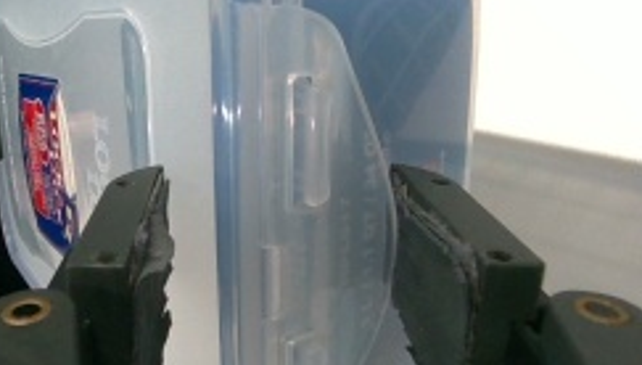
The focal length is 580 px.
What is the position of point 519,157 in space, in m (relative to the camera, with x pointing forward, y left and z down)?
(0.459, -0.145, -0.019)

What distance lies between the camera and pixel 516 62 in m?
0.508

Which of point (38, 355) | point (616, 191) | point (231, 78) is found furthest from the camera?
point (616, 191)

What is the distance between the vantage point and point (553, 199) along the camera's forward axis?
423 mm

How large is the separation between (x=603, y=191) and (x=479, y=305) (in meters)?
0.373

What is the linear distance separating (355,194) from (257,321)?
0.084 ft

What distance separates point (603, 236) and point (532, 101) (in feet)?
0.439

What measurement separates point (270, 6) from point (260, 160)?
2.1cm

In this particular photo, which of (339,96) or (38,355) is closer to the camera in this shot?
(38,355)

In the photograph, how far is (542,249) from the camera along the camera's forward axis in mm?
404

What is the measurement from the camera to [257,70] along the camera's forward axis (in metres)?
0.079

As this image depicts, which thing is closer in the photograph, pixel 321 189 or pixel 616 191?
pixel 321 189

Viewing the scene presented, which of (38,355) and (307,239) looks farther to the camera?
(307,239)

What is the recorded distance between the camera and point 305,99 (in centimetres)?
8.5

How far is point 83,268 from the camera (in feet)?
0.209

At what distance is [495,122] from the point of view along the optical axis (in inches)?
19.29

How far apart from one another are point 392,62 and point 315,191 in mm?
31

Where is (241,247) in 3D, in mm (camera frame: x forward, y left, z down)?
(84, 12, 10)

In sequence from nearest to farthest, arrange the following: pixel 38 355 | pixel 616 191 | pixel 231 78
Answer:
1. pixel 38 355
2. pixel 231 78
3. pixel 616 191

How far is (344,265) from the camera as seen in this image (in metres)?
0.096

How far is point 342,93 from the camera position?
9.0cm

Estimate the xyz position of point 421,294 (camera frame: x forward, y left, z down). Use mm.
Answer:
(91, -15, 17)

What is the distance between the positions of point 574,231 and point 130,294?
384mm
